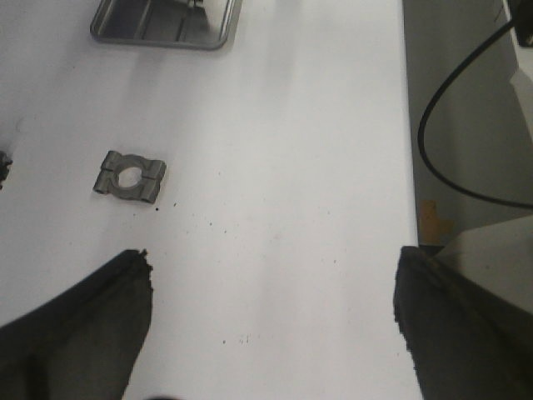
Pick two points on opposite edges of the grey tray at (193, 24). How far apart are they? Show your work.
Physical size: about 14.5 cm
Opposite edges: (91, 24), (229, 24)
Size in the image = 229 - 91 = 138 px
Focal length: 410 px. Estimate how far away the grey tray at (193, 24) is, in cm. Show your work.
Distance = focal length * physical size / size in the image = 410 * 14.5 / 138 = 43.1 cm
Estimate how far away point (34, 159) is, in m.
0.371
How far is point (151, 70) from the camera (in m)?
0.415
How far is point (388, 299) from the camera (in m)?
0.304
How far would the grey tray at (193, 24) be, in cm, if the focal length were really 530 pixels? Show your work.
Distance = focal length * physical size / size in the image = 530 * 14.5 / 138 = 55.7 cm
